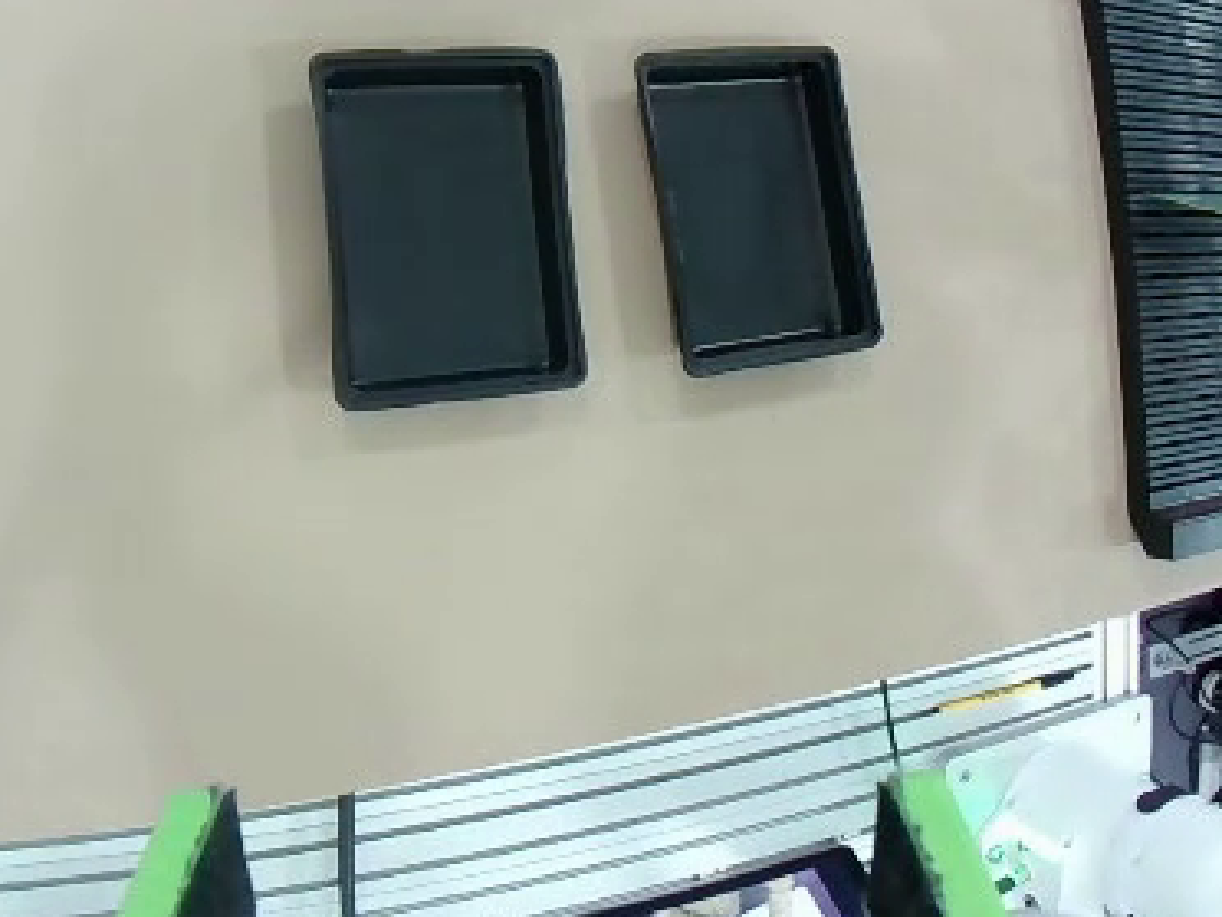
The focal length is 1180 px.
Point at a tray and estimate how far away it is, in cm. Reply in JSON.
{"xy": [445, 139], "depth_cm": 64.6}
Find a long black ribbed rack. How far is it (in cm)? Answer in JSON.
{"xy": [1210, 484], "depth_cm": 82.8}
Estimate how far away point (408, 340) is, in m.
0.646
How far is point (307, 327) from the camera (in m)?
0.628
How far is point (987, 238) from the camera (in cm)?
77.1
